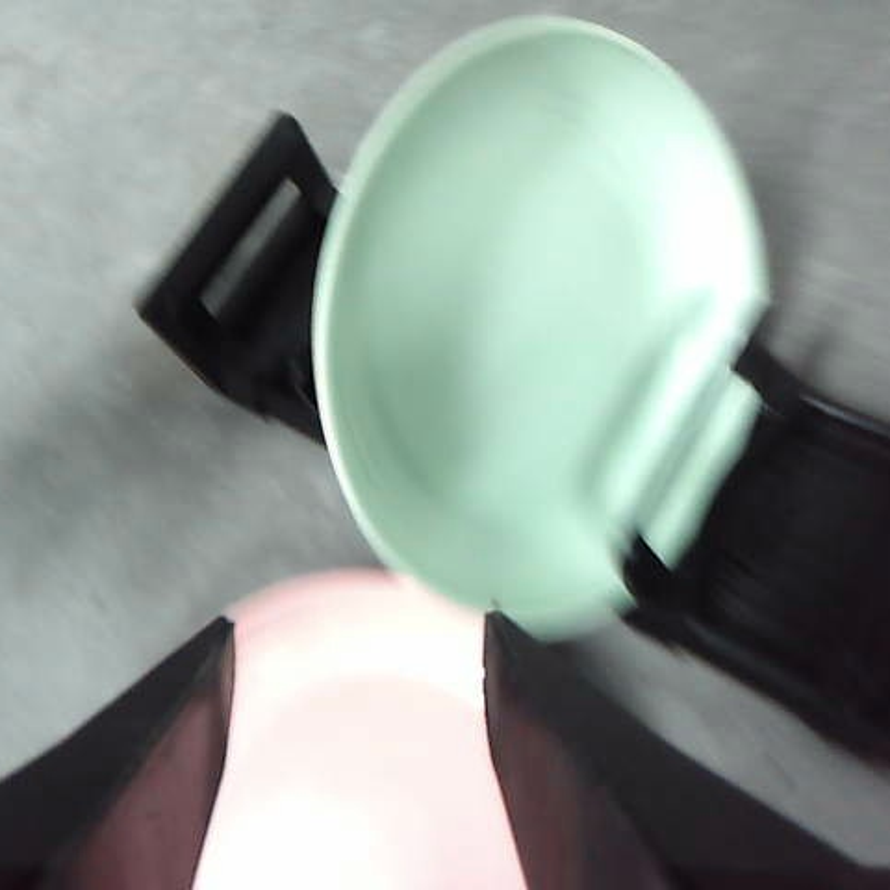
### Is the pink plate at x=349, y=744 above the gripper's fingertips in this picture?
No.

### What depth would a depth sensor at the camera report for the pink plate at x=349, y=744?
34.7 centimeters.

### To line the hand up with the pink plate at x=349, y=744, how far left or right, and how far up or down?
Left: 0.3 centimeters; down: 17.0 centimeters.

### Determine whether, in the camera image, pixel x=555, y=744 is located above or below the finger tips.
Below.

